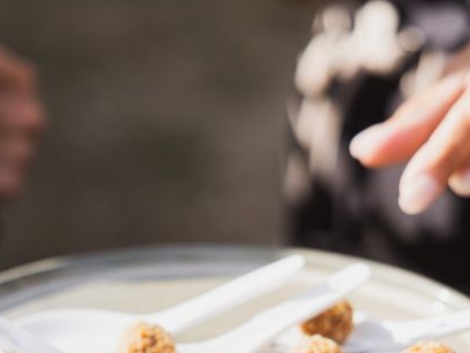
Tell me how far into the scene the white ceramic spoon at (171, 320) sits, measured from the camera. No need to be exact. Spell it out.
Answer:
sixty-three centimetres
